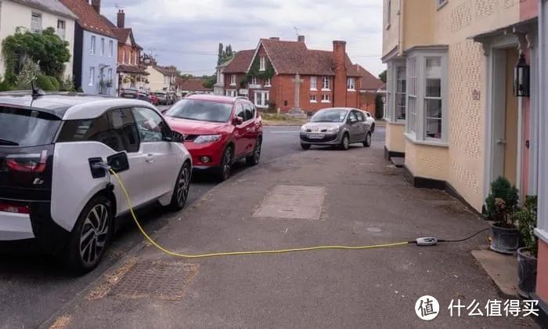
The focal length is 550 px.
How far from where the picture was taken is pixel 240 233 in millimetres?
7180

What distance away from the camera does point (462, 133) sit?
9531mm

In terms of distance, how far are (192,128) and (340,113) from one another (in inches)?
422

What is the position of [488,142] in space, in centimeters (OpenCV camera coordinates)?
(310, -32, 797)

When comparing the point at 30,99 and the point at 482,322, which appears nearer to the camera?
the point at 482,322

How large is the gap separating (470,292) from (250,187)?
243 inches

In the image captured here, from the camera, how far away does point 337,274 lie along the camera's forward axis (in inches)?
222

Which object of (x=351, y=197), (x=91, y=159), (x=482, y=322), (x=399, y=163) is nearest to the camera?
(x=482, y=322)

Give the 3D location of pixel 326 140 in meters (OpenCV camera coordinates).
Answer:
(1.92, -0.87, 20.02)

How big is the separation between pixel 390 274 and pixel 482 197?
126 inches

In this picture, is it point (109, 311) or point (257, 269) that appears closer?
point (109, 311)

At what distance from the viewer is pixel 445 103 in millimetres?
10727

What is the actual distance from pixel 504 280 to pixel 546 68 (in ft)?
7.03

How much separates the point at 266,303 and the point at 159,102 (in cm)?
5726

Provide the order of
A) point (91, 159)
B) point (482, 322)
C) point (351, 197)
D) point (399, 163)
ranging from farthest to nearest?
point (399, 163) > point (351, 197) > point (91, 159) > point (482, 322)

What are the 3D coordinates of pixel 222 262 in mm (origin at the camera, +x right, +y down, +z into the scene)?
(-558, 1060, 5988)

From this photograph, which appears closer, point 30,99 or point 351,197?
point 30,99

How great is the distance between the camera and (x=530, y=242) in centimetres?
504

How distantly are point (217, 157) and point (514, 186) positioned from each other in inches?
245

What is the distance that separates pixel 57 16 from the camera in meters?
41.2

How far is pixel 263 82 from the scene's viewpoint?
6366 centimetres

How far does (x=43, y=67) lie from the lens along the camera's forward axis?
3900 cm

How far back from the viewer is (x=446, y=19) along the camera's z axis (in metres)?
10.9
